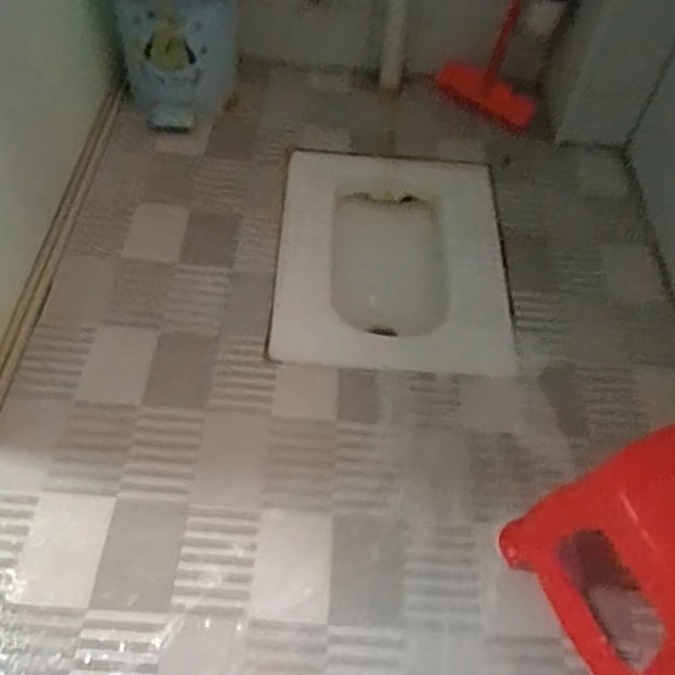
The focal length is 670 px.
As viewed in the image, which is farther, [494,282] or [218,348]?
[494,282]

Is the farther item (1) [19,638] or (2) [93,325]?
(2) [93,325]

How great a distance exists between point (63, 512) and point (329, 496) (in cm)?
36.1

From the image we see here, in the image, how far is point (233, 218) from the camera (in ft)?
4.39

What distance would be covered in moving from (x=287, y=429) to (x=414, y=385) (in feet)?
0.74

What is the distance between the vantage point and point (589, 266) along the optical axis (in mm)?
1311

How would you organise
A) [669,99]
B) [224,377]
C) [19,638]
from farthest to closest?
1. [669,99]
2. [224,377]
3. [19,638]

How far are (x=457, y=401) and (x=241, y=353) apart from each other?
1.185 ft

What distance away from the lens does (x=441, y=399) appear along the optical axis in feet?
3.55

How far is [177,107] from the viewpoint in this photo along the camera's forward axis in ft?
4.70

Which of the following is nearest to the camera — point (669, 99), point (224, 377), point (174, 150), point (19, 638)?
point (19, 638)

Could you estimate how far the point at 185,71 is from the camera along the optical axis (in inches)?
54.58

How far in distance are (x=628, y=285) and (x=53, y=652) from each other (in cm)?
112.7

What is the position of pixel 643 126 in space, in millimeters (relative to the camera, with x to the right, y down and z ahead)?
(637, -439, 1400)

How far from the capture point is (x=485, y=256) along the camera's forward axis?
1392 mm

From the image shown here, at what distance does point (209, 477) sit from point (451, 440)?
36.7 centimetres

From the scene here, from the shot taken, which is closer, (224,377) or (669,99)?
(224,377)

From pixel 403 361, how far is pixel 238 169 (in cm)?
56.3

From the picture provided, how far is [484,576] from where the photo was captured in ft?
2.96

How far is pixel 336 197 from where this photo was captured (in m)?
1.47

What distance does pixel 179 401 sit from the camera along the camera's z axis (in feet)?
3.40

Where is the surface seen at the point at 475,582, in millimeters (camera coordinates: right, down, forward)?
(185, 328, 901)

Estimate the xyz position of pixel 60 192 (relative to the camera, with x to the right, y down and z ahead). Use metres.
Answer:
(-0.476, -0.250, 1.157)
